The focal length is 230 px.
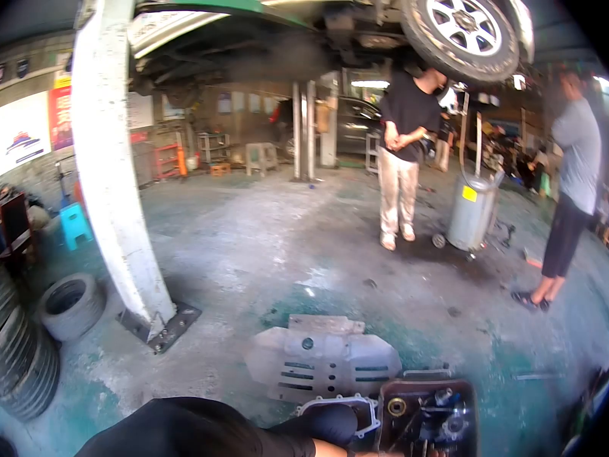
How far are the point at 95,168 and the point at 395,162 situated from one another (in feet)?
5.879

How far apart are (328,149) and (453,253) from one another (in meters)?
3.074

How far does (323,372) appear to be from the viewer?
85.4 cm

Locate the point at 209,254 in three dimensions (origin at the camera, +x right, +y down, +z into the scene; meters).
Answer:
(-0.715, 0.195, 1.661)

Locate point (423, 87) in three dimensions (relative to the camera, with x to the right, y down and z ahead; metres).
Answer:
(0.840, -0.972, 1.249)

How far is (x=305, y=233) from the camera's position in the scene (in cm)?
197.8

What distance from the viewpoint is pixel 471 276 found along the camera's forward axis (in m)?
1.441

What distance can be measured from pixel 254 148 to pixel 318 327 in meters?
3.228

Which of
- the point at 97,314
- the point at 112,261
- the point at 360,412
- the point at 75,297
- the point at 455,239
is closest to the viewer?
the point at 360,412

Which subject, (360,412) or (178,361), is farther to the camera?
(178,361)

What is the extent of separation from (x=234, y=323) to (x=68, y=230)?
2134mm

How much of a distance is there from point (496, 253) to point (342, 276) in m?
1.595

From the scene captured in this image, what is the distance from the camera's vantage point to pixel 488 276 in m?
1.412

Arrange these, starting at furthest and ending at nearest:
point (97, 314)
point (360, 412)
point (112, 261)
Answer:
point (97, 314)
point (112, 261)
point (360, 412)

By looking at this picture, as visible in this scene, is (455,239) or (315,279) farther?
(455,239)

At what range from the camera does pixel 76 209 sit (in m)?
1.582

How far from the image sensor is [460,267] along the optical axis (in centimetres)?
153.5

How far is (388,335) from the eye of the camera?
1053 millimetres

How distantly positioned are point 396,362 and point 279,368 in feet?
1.703

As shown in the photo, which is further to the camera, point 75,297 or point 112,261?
point 75,297

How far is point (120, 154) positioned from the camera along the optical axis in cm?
65.1

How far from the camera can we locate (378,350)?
36.45 inches

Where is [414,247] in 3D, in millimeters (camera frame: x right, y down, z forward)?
(931, 154, 1827)
